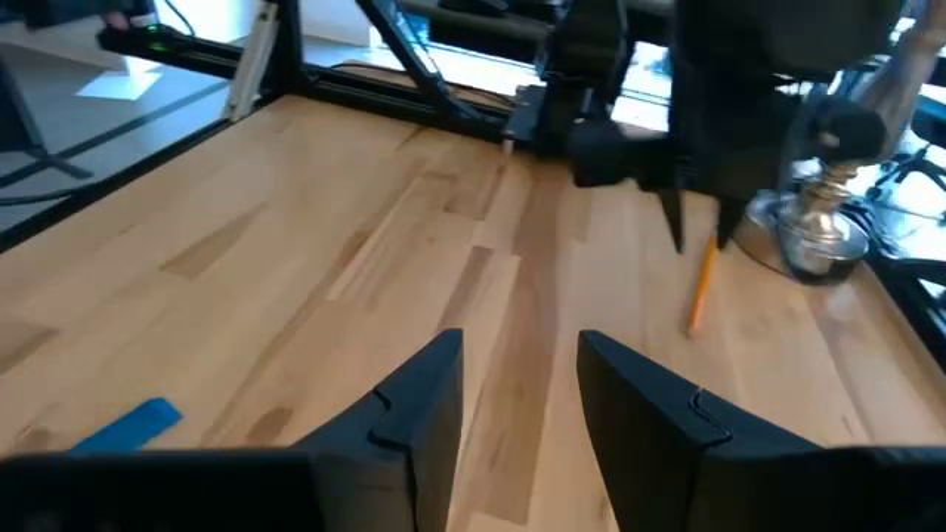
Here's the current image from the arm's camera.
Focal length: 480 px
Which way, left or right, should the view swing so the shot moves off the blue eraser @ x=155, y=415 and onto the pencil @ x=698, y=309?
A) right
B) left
A
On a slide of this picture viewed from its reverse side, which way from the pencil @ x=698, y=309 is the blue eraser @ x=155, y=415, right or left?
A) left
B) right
B
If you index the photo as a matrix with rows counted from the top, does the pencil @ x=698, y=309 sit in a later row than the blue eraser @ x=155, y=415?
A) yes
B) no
B
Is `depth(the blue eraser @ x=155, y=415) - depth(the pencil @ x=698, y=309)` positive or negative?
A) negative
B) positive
A
